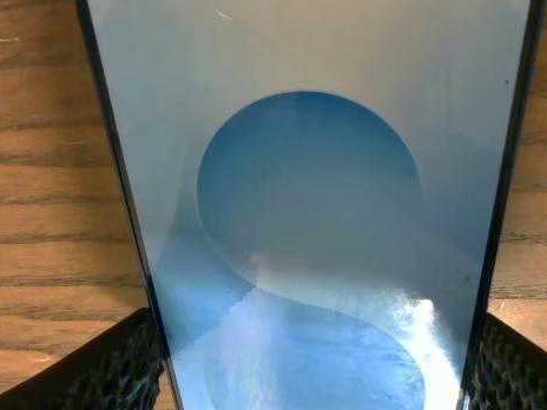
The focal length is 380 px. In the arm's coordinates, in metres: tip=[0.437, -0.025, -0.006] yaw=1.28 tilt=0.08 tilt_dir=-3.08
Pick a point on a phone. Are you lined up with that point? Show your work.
Phone: pixel (312, 104)
Where the gripper would land: (316, 333)
Gap right in the image ≈ -0.001 m
Gap up in the image ≈ 0.056 m
Image right, in the arm's axes = (cos(yaw), sin(yaw)) = (cos(1.28), sin(1.28)) = (0.287, 0.958)
Image up, in the arm's axes = (-sin(yaw), cos(yaw)) = (-0.958, 0.287)
Move = gap right × image right + gap up × image up = -0.001 × (0.287, 0.958) + 0.056 × (-0.958, 0.287) = (-0.054, 0.015) m
Target = tip + move = (0.437, -0.025) + (-0.054, 0.015) = (0.383, -0.010) m
Distance to move = √((-0.054)² + 0.015²) = 0.056 m
Lined up (within 0.02 m)? 0.056 ≥ 0.02, so no
